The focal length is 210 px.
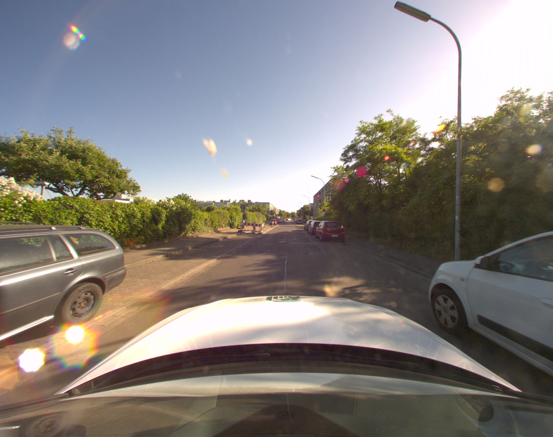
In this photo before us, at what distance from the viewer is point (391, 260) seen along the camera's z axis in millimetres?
8174

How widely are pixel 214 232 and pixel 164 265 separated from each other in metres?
12.0

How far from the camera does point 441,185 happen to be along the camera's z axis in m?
10.3

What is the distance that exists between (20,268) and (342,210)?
23.7 meters

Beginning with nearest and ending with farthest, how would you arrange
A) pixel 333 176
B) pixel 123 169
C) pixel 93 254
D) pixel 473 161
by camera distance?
pixel 93 254 < pixel 473 161 < pixel 123 169 < pixel 333 176

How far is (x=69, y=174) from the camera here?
7.94 metres

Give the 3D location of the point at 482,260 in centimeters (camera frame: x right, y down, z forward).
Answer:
(236, 50, 242)

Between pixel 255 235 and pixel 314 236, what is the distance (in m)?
5.88

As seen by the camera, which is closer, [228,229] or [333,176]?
[228,229]

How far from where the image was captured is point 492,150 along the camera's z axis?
6.35 m

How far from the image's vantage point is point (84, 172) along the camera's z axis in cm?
846

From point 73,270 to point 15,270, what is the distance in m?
0.61

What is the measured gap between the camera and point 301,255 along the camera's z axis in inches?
346

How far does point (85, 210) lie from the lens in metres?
6.62

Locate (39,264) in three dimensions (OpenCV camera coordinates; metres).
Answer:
(-3.55, 0.68, 3.05)

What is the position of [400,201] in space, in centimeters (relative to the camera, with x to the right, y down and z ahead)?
(851, -111, 1461)

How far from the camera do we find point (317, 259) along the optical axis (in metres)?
7.98

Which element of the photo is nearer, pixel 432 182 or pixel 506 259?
pixel 506 259

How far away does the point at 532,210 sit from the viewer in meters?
5.47

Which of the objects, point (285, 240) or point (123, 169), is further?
point (285, 240)

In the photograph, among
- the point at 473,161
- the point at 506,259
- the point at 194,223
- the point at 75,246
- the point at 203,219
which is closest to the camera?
the point at 506,259

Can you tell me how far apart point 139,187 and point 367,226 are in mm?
15296

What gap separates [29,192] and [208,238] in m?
9.50
